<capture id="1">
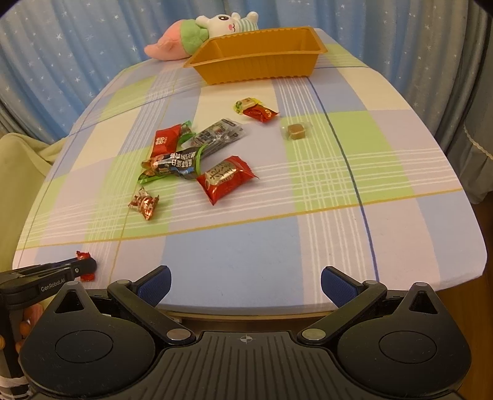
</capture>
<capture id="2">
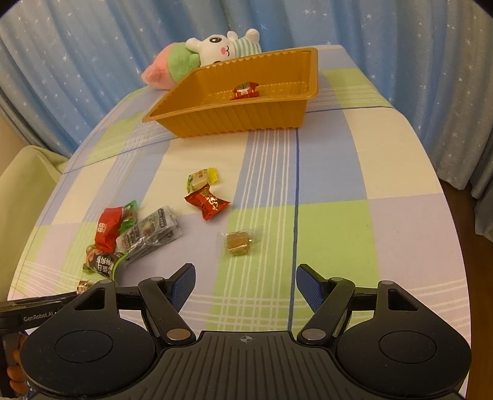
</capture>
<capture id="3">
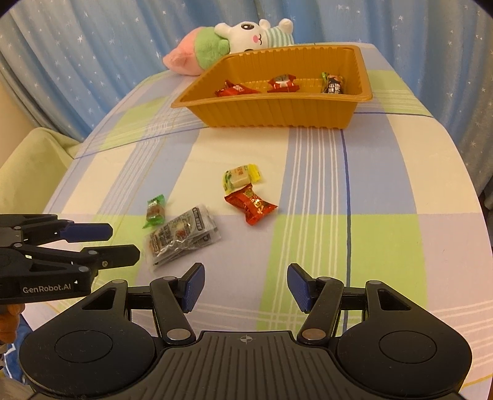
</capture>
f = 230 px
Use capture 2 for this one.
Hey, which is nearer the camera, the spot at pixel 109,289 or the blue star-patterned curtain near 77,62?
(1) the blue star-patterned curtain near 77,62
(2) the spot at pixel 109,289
(2) the spot at pixel 109,289
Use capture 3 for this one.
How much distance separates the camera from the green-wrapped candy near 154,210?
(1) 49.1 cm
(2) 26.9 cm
(2) 26.9 cm
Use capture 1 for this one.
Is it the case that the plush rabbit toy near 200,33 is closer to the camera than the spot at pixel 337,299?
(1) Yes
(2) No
(2) No
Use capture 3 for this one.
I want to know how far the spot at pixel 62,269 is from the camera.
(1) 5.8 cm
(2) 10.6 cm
(2) 10.6 cm
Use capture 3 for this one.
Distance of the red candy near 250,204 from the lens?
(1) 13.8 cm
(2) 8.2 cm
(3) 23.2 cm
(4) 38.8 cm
(3) 23.2 cm
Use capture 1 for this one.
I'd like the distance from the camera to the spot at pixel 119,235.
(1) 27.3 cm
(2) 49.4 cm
(1) 27.3 cm
